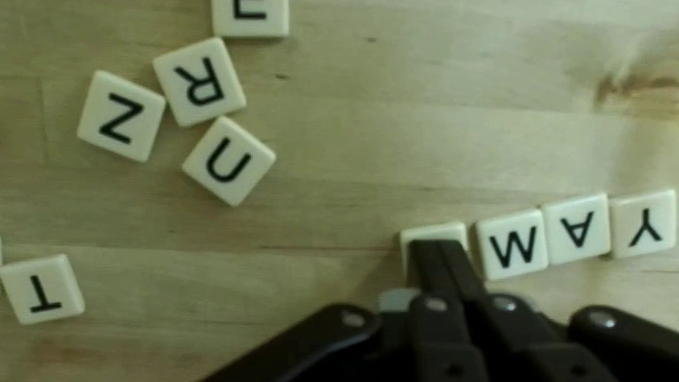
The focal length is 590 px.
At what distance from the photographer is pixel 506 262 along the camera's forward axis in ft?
0.568

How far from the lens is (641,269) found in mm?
181

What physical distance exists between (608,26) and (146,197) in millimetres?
131

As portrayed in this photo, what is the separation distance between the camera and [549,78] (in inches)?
6.34

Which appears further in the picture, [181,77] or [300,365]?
[181,77]

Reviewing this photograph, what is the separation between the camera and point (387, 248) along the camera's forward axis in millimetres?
173

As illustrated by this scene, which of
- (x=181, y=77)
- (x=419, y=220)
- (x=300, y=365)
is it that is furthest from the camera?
(x=419, y=220)

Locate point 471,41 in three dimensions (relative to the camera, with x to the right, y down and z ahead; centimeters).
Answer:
(3.4, -3.9, 15.7)

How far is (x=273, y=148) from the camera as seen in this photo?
6.34 inches

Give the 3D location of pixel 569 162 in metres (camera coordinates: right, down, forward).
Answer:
(0.065, -0.008, 0.169)

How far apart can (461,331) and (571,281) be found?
8.2 cm

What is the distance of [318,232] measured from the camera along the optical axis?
0.170 meters

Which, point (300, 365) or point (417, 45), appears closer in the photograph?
point (300, 365)

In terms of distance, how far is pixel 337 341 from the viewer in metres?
0.111

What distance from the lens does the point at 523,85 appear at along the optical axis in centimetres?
16.1

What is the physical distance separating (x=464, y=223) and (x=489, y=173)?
0.016 metres

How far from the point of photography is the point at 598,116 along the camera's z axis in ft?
0.542

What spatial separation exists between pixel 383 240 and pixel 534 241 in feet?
0.144

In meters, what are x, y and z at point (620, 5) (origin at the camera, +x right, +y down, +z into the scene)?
(0.072, -0.048, 0.157)

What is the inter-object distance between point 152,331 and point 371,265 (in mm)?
69

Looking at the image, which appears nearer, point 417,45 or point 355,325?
point 355,325

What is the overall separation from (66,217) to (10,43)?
0.047m

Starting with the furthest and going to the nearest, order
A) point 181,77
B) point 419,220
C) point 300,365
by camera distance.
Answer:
1. point 419,220
2. point 181,77
3. point 300,365
